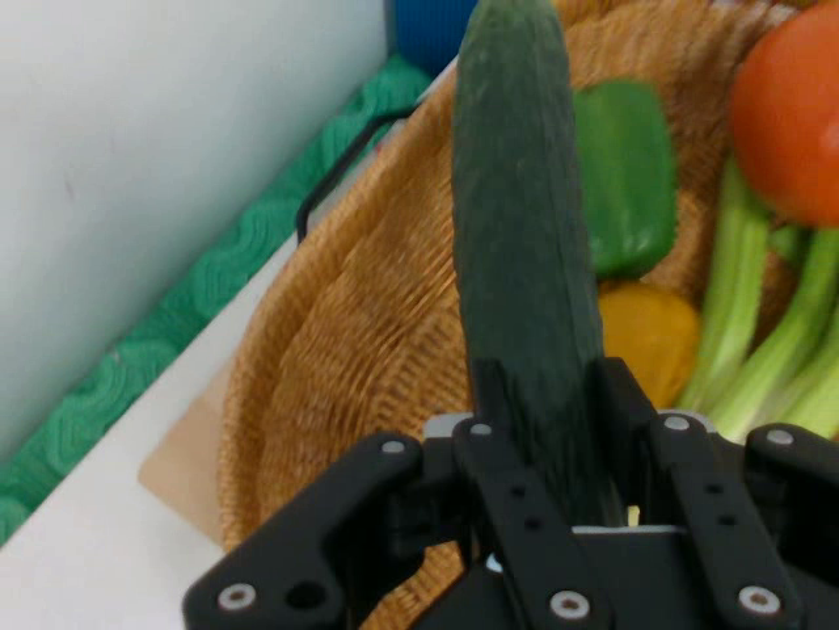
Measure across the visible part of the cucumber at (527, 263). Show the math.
True size ~ 3.4 cm
Edges: (456, 272), (590, 256)
Size in the image = sqrt((590 - 456)**2 + (272 - 256)**2) = 135 px
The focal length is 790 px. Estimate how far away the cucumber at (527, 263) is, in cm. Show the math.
Distance from the camera = focal length * true size / size in the image = 790 * 3.4 / 135 = 19.9 cm
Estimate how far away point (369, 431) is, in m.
0.352
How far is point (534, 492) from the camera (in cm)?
11.9
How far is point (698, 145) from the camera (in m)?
0.392
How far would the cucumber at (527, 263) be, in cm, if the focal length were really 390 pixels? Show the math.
Distance from the camera = focal length * true size / size in the image = 390 * 3.4 / 135 = 9.8 cm
